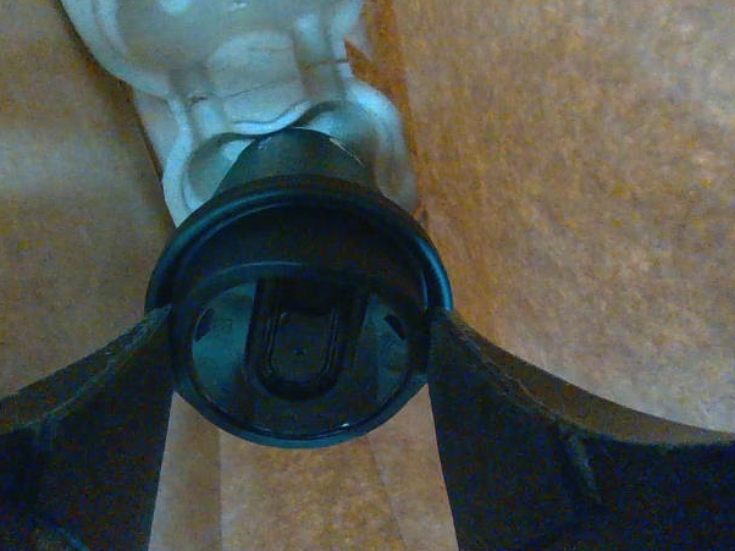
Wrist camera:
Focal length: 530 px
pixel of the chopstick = no chopstick in this image
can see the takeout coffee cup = yes
